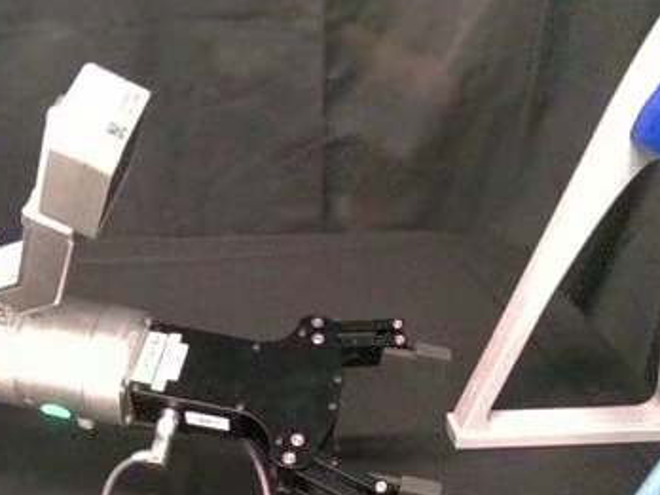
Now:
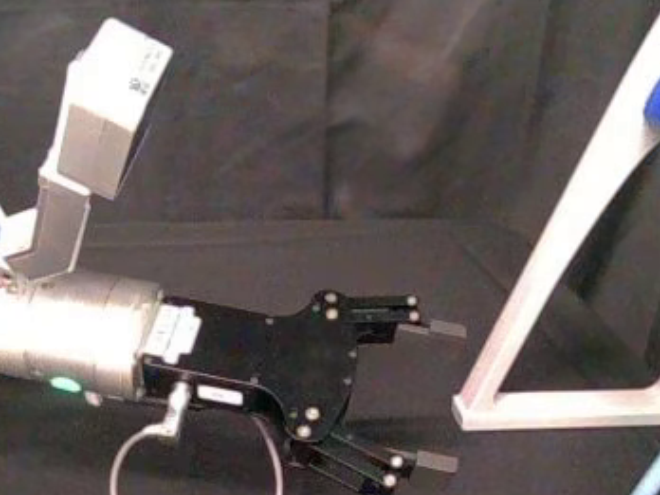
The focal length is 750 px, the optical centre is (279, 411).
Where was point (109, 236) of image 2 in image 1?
[107, 252]
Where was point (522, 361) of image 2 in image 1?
[516, 377]
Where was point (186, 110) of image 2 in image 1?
[184, 127]
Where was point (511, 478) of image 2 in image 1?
out of view
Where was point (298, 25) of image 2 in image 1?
[294, 42]
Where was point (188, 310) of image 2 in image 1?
[176, 337]
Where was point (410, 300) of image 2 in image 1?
[396, 323]
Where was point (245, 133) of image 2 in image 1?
[243, 149]
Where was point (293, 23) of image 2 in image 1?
[288, 40]
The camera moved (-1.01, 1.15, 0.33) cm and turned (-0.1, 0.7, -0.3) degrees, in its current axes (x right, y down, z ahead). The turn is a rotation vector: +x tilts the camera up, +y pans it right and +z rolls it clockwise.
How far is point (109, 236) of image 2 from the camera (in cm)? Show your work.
In image 1: (107, 252)
Lens distortion: small
Corrected for the turn = (107, 252) rotated by (0.1, -0.7, 0.3) degrees = (98, 249)
Parallax in y = 249 - 236 = 13 px
Pixels from centre = 249 - 411 = -162 px
Depth = (focal length * move down - pixels from centre * move ahead) / parallax = (750 * 1.15 - (-162) * 0.33) / 13 = (862.5 - (-53.46)) / 13 = 915.96 / 13 = 70.5 cm
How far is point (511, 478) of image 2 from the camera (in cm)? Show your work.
In image 1: out of view, so can't triangulate
Depth by eye ~ 46.5 cm
